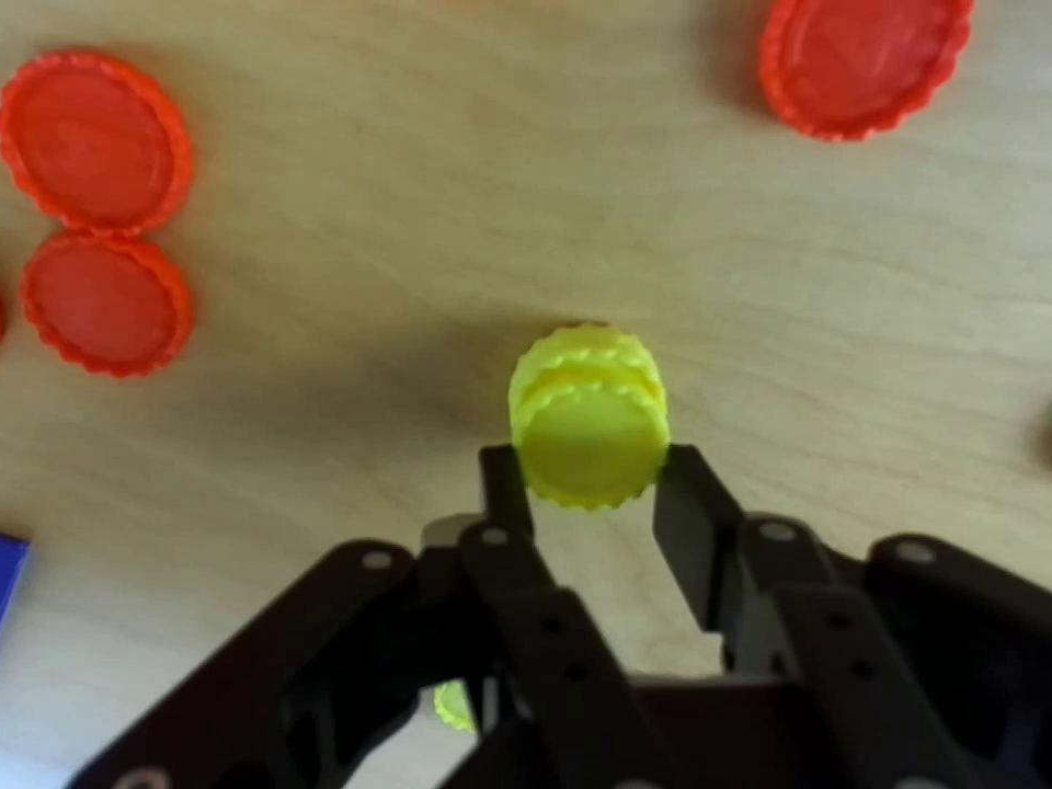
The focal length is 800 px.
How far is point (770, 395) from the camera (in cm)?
17.8
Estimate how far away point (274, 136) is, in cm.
14.5
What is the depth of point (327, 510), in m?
0.201
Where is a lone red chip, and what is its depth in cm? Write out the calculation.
Pixel: (865, 60)
Opposite edges: (757, 70), (953, 70)
Span in pixels = 953 - 757 = 196 px
Actual span ~ 3.1 cm
Distance = focal length * actual span / span in pixels = 800 * 3.1 / 196 = 12.7 cm
